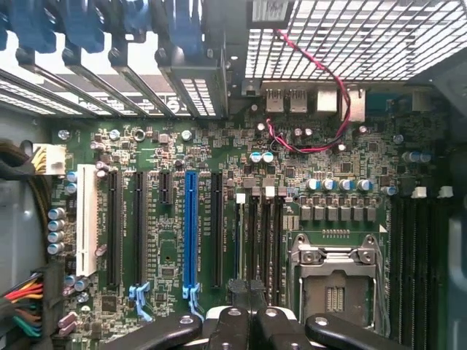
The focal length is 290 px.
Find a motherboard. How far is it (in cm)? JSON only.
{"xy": [182, 208], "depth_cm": 23.3}
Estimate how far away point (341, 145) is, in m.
0.22
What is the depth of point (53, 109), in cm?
20.4
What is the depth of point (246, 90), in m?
0.21
